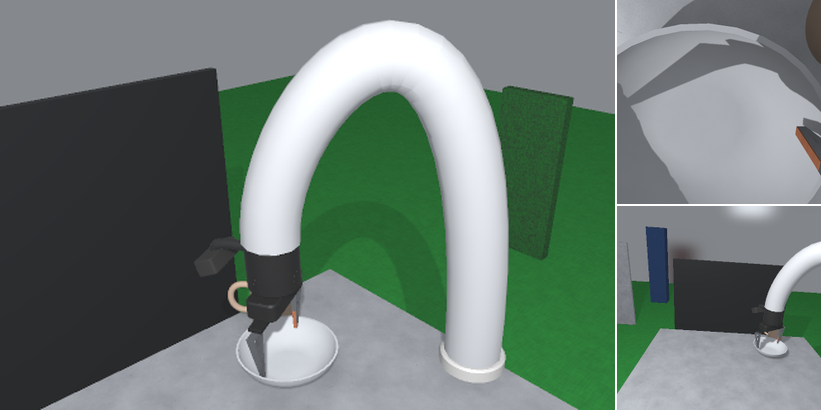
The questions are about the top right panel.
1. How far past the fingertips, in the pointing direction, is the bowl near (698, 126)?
2.2 centimeters ahead.
